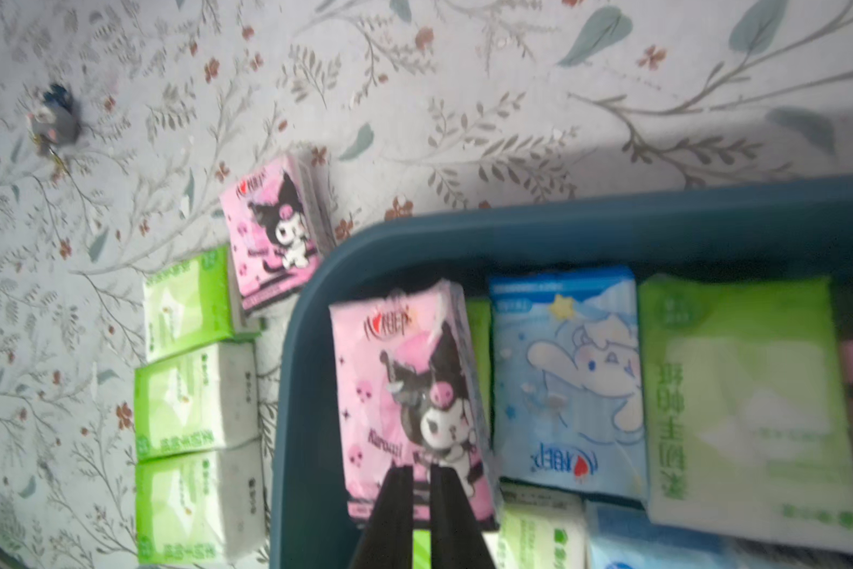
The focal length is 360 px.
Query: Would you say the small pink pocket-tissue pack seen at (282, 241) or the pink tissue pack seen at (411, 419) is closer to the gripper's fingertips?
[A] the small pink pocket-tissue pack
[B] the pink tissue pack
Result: B
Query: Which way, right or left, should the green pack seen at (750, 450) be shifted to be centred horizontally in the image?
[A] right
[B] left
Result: B
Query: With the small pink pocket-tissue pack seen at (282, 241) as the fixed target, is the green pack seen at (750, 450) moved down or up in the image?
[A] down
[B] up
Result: B
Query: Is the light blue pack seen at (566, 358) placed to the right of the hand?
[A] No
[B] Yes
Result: B
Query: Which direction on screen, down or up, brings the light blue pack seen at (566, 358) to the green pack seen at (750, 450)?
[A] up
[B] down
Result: B
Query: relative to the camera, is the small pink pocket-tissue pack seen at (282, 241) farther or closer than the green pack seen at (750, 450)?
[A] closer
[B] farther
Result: B
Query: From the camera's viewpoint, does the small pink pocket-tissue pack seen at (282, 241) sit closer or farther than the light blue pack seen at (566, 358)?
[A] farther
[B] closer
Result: A
